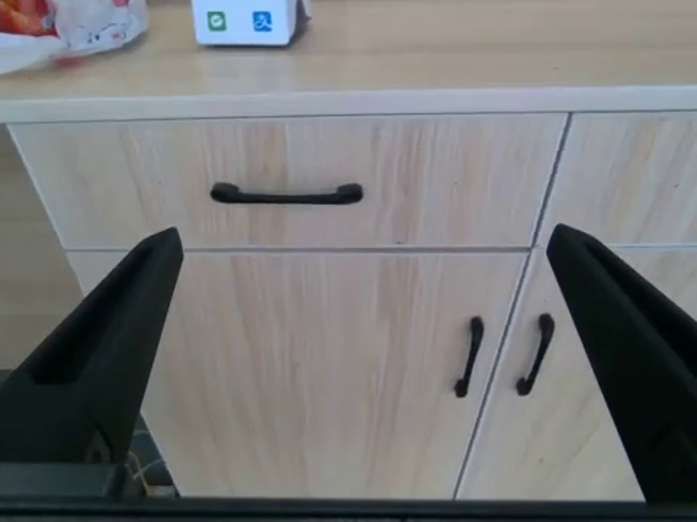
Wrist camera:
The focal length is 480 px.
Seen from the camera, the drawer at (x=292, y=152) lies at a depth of 408 mm.
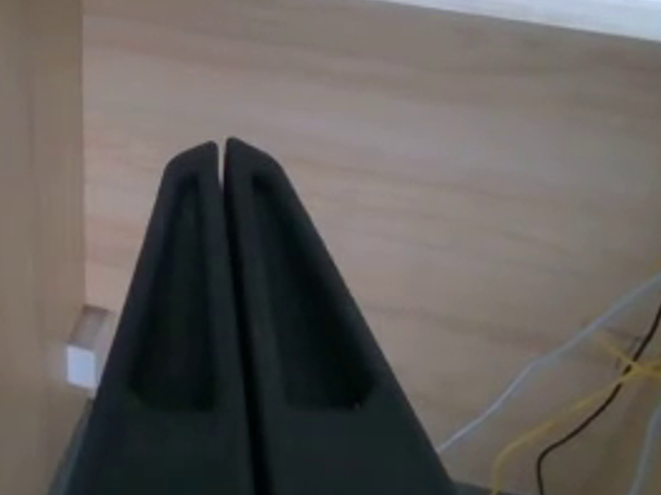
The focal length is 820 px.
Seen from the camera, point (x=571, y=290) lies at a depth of 1111 mm.
